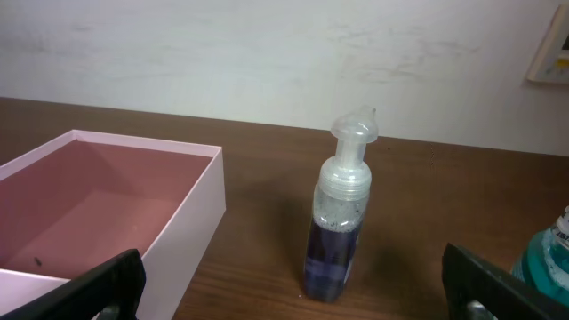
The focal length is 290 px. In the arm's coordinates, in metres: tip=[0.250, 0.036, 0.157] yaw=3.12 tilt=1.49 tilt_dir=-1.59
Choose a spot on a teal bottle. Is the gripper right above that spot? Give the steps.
Teal bottle: at (540, 268)
Where the gripper would land: below the picture
Gap right in the picture ~ 0.143 m
Gap up in the picture ~ 0.044 m
Picture right, in the arm's axes = (cos(yaw), sin(yaw)) = (cos(3.12), sin(3.12)) = (-1.000, 0.022)
Picture up, in the arm's axes = (-sin(yaw), cos(yaw)) = (-0.022, -1.000)
Move = gap right * picture right + gap up * picture up = 0.143 * (-1.000, 0.022) + 0.044 * (-0.022, -1.000) = (-0.144, -0.041) m
Goal = tip + move = (0.250, 0.036) + (-0.144, -0.041) = (0.106, -0.005) m
Length of the move = sqrt((-0.144)**2 + (-0.041)**2) = 0.150 m
Lined up (within 0.02 m)? 0.150 >= 0.02, so no
